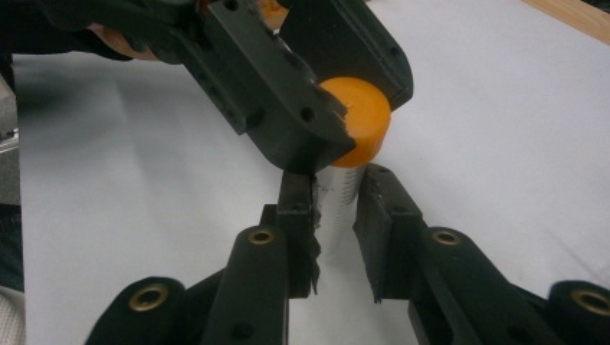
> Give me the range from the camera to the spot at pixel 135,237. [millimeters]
199 millimeters.
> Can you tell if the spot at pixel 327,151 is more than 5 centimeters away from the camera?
Yes.
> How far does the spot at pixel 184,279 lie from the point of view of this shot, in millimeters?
183 millimeters.
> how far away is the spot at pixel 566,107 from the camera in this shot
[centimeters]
25.2 centimeters.
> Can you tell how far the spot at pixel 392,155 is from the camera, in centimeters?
22.9 centimeters.
